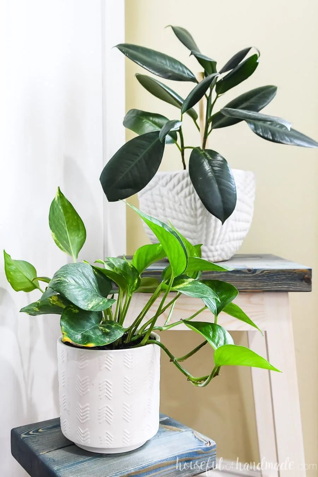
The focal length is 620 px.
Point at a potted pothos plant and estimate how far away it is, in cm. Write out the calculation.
Location: (124, 335)
Edge pixels: (132, 207), (132, 448)
Apparent size = 448 − 207 = 241 px
Real size ≈ 30.3 cm
Distance = focal length × real size ÷ apparent size = 620 × 30.3 ÷ 241 = 78.0 cm
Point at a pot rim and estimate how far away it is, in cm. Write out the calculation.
Location: (107, 350)
Edge pixels: (58, 346), (159, 342)
Apparent size = √((159 − 58)² + (346 − 342)²) = 101 px
Real size ≈ 13.4 cm
Distance = focal length × real size ÷ apparent size = 620 × 13.4 ÷ 101 = 82.3 cm
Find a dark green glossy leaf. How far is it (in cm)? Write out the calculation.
Location: (157, 63)
Edge pixels: (117, 46), (196, 80)
Apparent size = √((196 − 117)² + (80 − 46)²) = 86 px
Real size ≈ 14.0 cm
Distance = focal length × real size ÷ apparent size = 620 × 14.0 ÷ 86 = 100.9 cm
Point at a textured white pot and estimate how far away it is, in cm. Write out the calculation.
Location: (109, 396)
Edge pixels: (97, 349), (121, 452)
Apparent size = √((121 − 97)² + (452 − 349)²) = 106 px
Real size ≈ 13.2 cm
Distance = focal length × real size ÷ apparent size = 620 × 13.2 ÷ 106 = 77.2 cm
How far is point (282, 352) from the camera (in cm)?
97.6
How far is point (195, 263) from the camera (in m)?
0.795
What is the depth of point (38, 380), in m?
1.017
